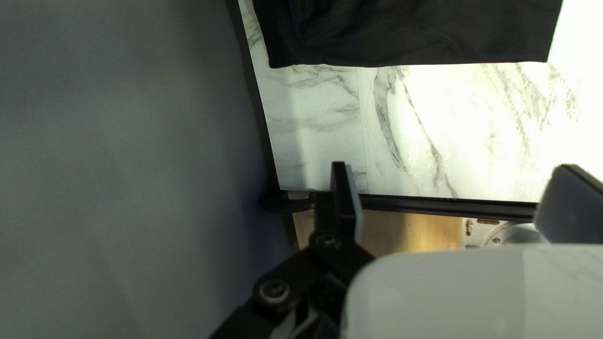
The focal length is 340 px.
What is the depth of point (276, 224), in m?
0.636
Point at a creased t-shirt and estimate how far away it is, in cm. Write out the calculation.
Position in the image: (363, 33)
Edges: (263, 34), (553, 34)
Size in the image = 553 - 263 = 290 px
Real size: about 34.0 cm
Distance = focal length * real size / size in the image = 340 * 34.0 / 290 = 39.9 cm
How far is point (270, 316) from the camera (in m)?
0.089
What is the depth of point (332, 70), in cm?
46.6
